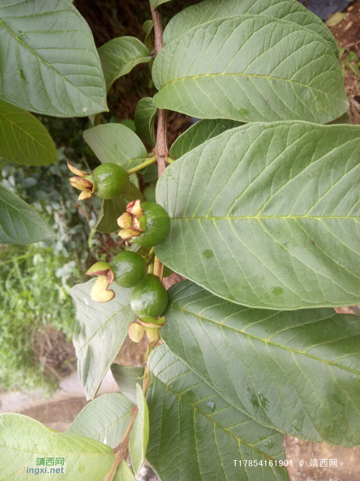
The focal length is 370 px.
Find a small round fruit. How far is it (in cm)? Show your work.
Pixel: (148, 297)
Edge pixels: (143, 317), (155, 275)
Span in pixels = sqrt((155 - 143)^2 + (317 - 275)^2) = 44 px
True span ≈ 2.2 cm
Depth = focal length * true span / span in pixels = 370 * 2.2 / 44 = 18.5 cm
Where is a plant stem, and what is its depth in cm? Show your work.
Pixel: (142, 165)
Edge pixels: (128, 173), (155, 158)
Span in pixels = sqrt((155 - 128)^2 + (173 - 158)^2) = 31 px
True span ≈ 2.0 cm
Depth = focal length * true span / span in pixels = 370 * 2.0 / 31 = 23.9 cm
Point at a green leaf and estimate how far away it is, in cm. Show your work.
Pixel: (251, 73)
Edge pixels: (152, 68), (342, 78)
Span in pixels = sqrt((342 - 152)^2 + (78 - 68)^2) = 190 px
True span ≈ 9.7 cm
Depth = focal length * true span / span in pixels = 370 * 9.7 / 190 = 18.9 cm
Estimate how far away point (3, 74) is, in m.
0.197
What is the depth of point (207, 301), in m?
0.199
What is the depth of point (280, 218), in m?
0.162
